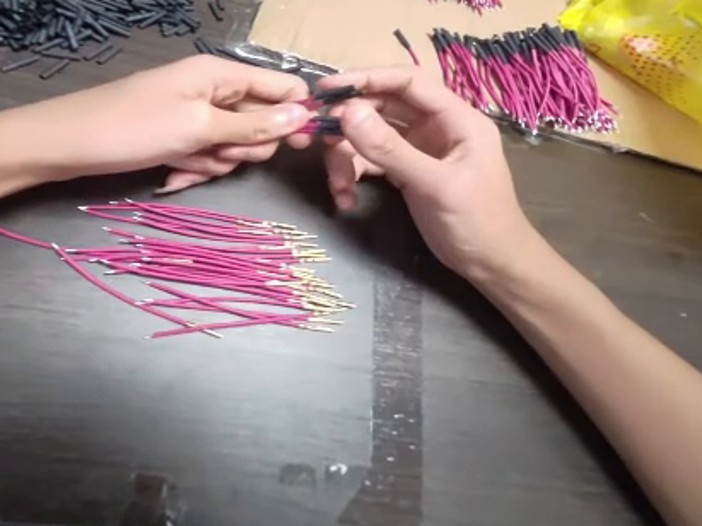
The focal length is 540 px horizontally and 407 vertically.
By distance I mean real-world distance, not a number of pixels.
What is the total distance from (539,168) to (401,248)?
13.2 cm

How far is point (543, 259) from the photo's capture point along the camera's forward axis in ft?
0.83

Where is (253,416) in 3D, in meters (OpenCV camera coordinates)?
(-0.040, 0.076, 0.246)

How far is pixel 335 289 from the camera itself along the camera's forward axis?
271mm

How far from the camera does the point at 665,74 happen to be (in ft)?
1.23

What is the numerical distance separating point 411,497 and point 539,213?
0.20 metres

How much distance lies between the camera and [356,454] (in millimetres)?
258

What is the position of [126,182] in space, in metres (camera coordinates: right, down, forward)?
(-0.106, -0.048, 0.247)

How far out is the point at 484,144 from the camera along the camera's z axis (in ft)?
0.78

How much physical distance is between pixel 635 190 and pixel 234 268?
0.28 metres

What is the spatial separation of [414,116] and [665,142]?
0.25 metres

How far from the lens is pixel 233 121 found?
209mm

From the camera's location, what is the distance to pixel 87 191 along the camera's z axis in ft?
0.79

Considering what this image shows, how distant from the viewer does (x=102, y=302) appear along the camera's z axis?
23.3cm

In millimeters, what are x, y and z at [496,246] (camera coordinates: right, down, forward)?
(61, -11, 244)

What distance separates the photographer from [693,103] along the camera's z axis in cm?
38.3
